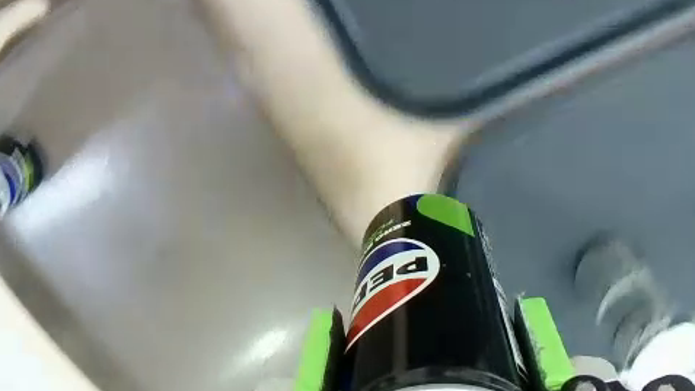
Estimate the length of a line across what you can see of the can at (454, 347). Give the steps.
True size: about 4.1 cm
Opposite edges: (344, 357), (515, 343)
Apparent size = sqrt((515 - 344)^2 + (357 - 343)^2) = 172 px
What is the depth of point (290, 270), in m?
0.364
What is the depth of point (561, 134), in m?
0.327
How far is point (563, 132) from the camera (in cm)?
32.6
